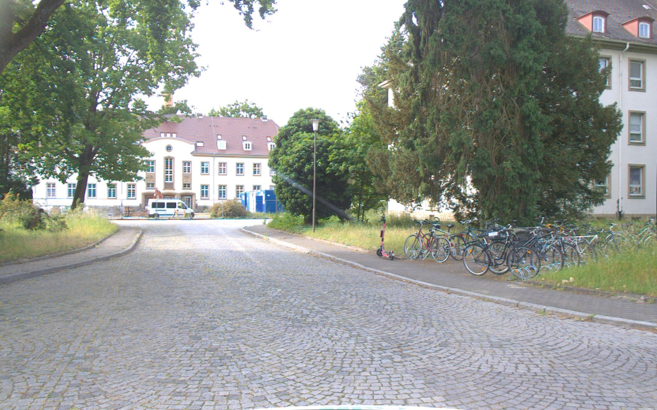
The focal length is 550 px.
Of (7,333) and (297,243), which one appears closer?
(7,333)

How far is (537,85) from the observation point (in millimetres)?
23136

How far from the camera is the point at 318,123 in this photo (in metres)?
32.0

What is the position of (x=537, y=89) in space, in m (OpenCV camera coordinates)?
(8.57, -4.51, 23.26)

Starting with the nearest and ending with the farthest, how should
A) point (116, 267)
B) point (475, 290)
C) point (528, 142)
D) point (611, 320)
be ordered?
point (611, 320), point (475, 290), point (116, 267), point (528, 142)

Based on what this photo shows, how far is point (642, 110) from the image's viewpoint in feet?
124

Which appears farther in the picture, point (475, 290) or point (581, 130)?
point (581, 130)

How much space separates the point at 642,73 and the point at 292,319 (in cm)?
3902

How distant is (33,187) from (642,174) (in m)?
43.0

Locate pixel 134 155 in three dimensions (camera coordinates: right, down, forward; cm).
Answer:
(-1401, -306, 3890)

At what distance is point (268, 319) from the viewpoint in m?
7.36

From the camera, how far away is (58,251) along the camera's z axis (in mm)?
16984

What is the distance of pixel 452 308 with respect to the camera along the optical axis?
848cm

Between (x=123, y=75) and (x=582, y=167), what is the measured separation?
29.1 metres

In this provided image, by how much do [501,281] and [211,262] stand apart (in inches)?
307

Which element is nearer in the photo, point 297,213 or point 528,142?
point 528,142

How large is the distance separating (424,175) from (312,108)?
35.9 feet

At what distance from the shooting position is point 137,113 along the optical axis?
132 ft

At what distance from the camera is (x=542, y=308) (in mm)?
8854

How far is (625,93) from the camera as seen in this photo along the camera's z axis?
123 ft

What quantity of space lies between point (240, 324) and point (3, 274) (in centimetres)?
826

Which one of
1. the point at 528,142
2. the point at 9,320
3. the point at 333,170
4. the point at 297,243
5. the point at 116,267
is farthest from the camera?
the point at 333,170

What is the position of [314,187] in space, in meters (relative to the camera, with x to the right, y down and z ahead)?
(-0.93, -0.64, 27.02)
